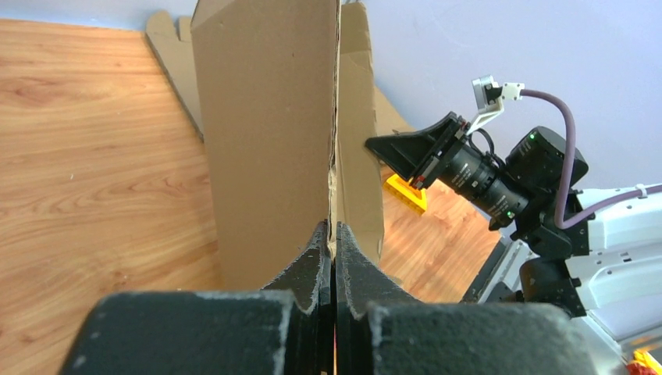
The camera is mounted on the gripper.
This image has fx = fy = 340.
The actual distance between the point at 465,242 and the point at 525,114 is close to 0.307 m.
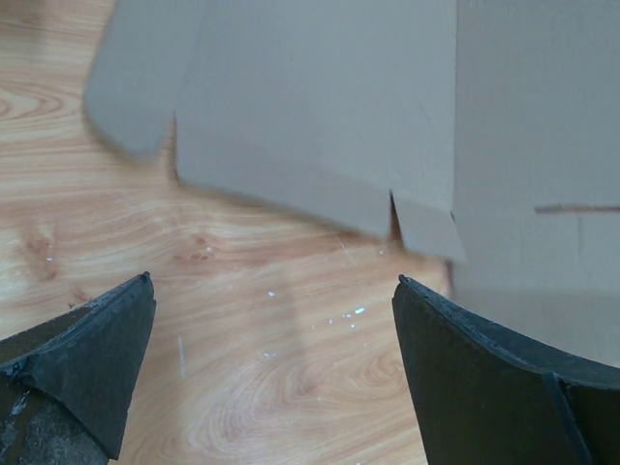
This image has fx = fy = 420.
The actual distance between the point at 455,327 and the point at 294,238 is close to 0.205 m.
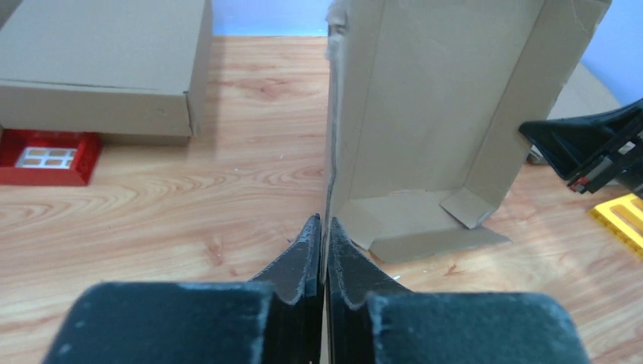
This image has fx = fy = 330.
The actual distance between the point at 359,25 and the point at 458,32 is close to 0.107 m.
